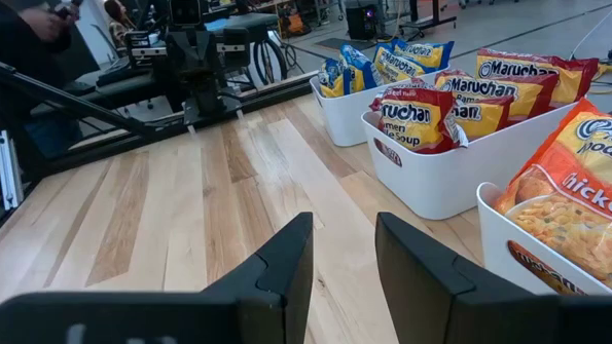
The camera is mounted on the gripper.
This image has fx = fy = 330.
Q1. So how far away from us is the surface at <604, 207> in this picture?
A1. Roughly 16.6 centimeters from the viewpoint.

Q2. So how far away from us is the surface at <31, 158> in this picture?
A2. Roughly 65.9 centimeters from the viewpoint.

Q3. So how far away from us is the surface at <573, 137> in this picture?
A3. Roughly 19.7 centimeters from the viewpoint.

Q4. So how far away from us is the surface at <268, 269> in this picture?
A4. Roughly 6.8 centimeters from the viewpoint.

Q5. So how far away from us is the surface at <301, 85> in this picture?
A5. Roughly 78.4 centimeters from the viewpoint.

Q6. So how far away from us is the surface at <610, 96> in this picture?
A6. Roughly 213.2 centimeters from the viewpoint.

